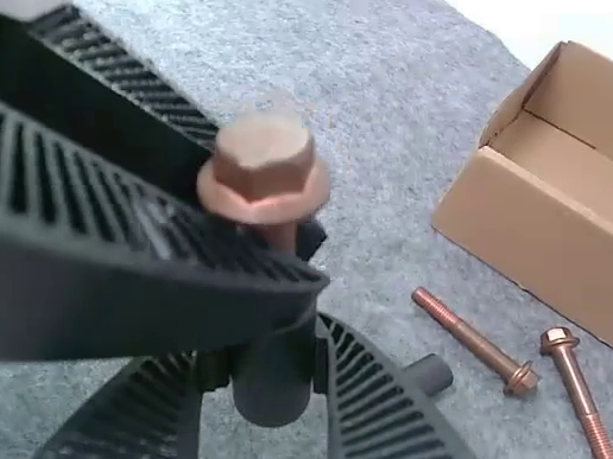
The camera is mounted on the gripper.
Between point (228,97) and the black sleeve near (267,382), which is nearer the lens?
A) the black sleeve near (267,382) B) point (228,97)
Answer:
A
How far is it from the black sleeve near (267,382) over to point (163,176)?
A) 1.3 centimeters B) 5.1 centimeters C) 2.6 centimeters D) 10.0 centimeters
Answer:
B
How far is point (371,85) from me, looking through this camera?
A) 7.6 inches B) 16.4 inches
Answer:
B
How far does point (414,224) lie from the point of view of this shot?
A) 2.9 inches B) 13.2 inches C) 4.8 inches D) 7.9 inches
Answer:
B
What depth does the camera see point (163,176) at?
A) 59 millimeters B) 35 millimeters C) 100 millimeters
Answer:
C
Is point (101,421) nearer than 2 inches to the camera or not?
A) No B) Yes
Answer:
A
